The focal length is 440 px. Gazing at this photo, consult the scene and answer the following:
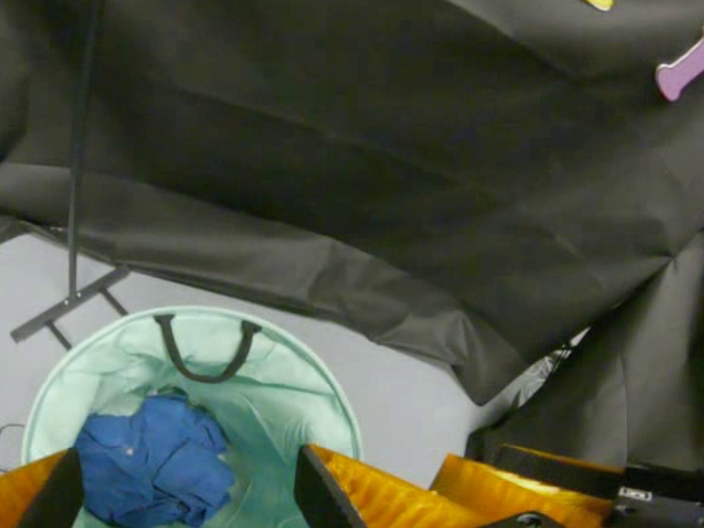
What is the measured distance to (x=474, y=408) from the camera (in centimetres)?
106.5

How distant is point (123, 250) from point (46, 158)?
0.276m

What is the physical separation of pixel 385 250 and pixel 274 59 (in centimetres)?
47.2

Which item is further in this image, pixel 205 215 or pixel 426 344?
pixel 426 344

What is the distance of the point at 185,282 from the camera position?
834mm

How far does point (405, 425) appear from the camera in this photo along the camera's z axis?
0.953 metres

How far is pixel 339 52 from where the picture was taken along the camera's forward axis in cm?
54.7

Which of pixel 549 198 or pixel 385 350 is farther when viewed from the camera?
pixel 385 350

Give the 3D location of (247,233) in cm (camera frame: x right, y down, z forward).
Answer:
(-20.0, -6.8, 80.6)

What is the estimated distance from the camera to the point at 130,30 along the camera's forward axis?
1.601ft

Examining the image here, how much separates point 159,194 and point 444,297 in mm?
678

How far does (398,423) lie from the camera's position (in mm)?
949

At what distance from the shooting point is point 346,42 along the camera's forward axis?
534 millimetres

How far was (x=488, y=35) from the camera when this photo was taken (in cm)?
52.1

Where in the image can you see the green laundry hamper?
[311,413]

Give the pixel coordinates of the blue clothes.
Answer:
(152, 461)

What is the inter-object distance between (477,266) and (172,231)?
0.644m

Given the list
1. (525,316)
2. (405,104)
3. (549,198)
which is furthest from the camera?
(525,316)

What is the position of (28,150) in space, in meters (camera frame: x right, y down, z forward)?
(-0.610, -0.272, 0.635)
